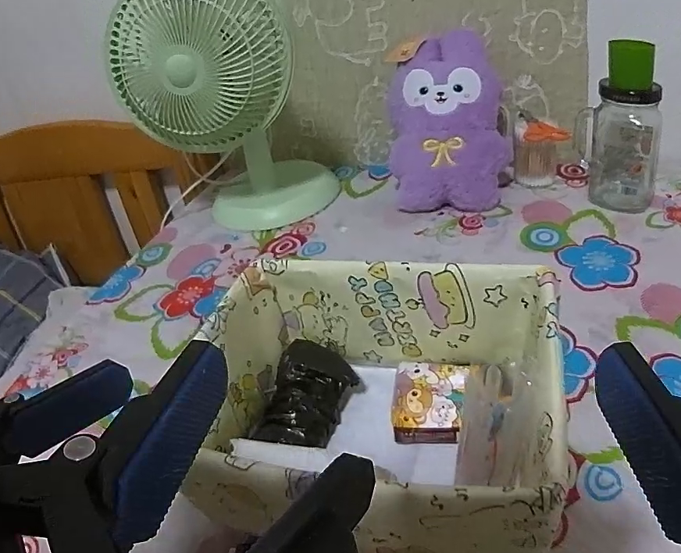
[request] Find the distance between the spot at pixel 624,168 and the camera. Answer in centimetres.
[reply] around 43.3 centimeters
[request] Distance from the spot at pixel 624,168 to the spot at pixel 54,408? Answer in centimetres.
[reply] around 51.6 centimeters
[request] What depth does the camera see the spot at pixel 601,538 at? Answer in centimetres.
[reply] around 20.9 centimeters
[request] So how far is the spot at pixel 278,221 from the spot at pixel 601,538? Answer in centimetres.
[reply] around 47.0 centimeters
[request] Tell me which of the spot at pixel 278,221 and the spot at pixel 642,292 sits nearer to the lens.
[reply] the spot at pixel 642,292
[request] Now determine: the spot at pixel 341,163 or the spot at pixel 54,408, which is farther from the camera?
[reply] the spot at pixel 341,163
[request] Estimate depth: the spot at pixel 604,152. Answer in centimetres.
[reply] around 44.0 centimeters
